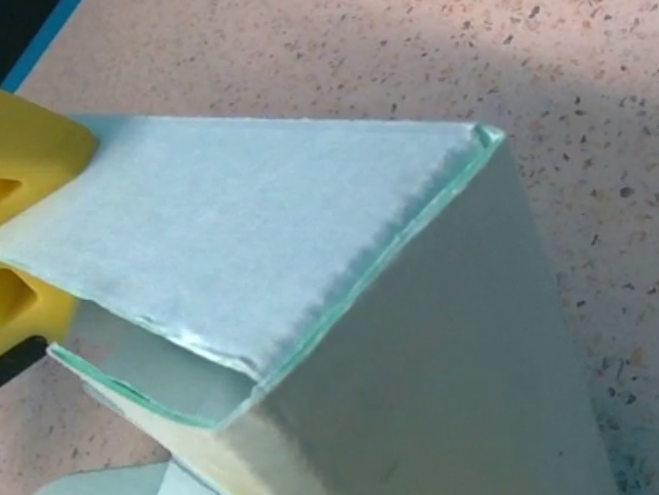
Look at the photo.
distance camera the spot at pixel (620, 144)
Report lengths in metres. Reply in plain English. 0.167 metres, roughly.
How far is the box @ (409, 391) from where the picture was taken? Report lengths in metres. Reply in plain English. The depth is 0.071 metres.
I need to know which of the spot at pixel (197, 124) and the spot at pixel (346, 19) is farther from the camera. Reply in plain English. That's the spot at pixel (346, 19).
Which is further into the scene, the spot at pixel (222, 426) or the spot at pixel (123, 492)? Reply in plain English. Looks like the spot at pixel (123, 492).
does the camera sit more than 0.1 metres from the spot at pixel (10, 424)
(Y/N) Y
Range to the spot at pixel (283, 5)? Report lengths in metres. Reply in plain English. It's 0.325 metres away.
